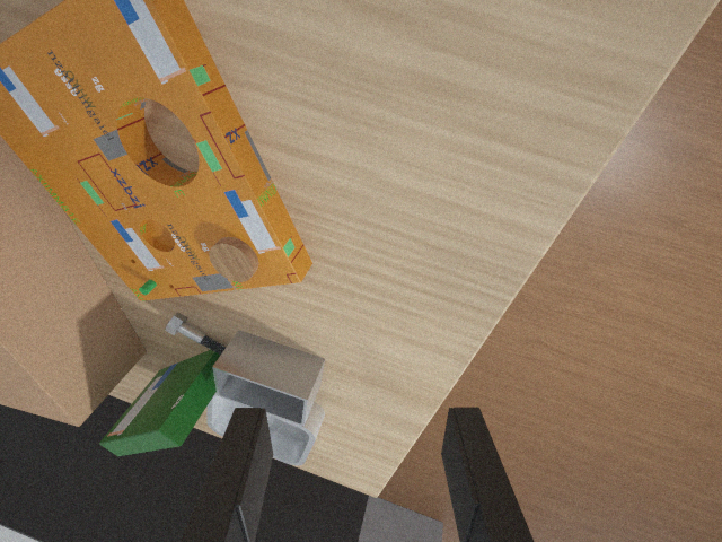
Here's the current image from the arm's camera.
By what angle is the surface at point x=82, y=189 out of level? 0°.
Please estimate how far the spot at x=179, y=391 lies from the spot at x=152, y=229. 14.2 cm.
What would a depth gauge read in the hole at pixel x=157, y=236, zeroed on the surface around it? 0.6 cm.
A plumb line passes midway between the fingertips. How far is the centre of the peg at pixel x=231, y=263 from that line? 10.5 cm.
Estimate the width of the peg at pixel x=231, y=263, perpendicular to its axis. 2.9 cm.
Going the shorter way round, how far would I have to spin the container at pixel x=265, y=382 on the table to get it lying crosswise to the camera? 10°.
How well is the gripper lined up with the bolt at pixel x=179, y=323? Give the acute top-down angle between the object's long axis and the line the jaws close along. 31°.
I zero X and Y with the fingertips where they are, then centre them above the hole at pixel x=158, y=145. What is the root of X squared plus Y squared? 14.5 cm.
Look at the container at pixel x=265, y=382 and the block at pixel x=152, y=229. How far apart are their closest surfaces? 5.5 cm.
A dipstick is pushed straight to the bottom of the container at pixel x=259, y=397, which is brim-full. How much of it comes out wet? 3.7 cm.
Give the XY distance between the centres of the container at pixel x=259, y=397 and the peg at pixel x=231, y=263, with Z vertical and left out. 12.4 cm.
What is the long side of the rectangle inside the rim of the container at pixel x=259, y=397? 7.2 cm.
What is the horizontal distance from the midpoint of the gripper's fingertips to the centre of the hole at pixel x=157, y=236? 16.0 cm.
